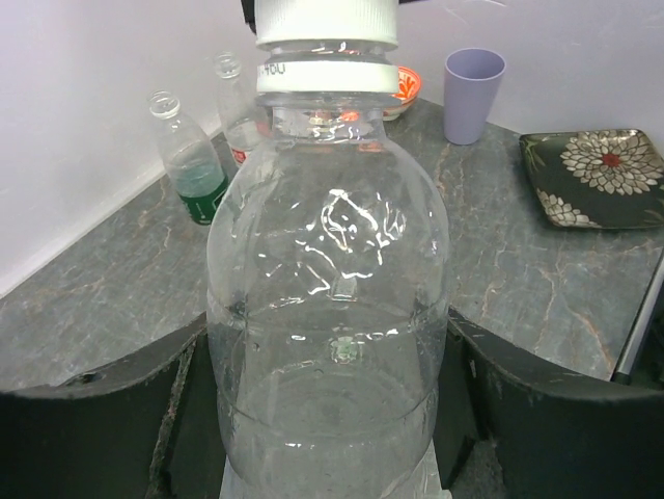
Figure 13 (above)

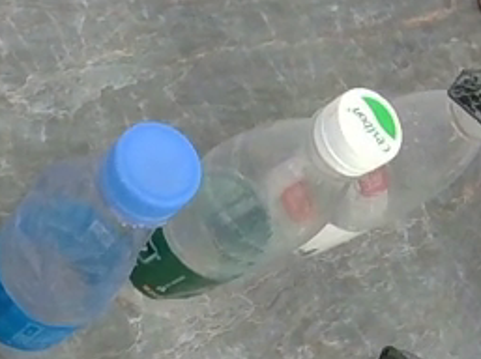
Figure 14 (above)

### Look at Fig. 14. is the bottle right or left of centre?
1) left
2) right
1

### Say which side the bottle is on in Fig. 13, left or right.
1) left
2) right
1

